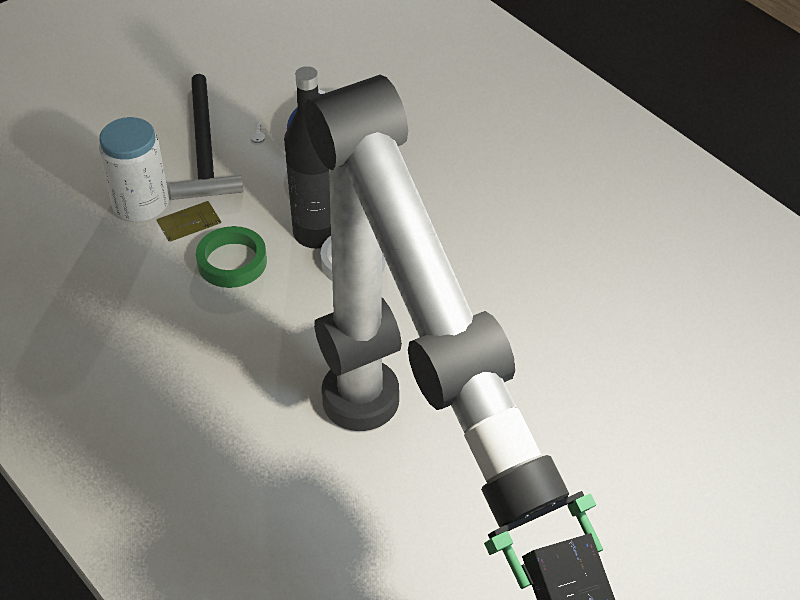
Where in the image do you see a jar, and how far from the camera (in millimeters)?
(133, 169), 2073 millimeters

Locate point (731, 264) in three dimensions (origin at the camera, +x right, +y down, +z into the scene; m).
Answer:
(0.486, -0.052, 2.087)

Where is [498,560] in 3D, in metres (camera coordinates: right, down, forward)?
(0.122, 0.321, 1.758)

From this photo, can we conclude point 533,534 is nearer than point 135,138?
Yes

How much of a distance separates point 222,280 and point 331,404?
294 millimetres

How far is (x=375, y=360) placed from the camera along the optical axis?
181.4 cm

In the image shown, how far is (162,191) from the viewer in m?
2.143

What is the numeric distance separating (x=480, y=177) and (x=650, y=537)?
2.236 ft

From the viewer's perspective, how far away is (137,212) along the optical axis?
2137 mm

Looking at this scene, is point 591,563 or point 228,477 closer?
point 591,563

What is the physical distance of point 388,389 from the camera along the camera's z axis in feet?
6.214

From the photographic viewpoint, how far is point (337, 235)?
1640 millimetres

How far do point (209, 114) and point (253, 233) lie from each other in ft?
1.023

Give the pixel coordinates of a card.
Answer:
[188,221]

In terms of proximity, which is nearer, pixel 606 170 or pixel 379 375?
pixel 379 375

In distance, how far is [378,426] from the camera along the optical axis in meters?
1.889

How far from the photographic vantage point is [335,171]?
1.558m

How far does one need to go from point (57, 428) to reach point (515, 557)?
0.746 meters

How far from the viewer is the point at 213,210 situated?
217.2 centimetres
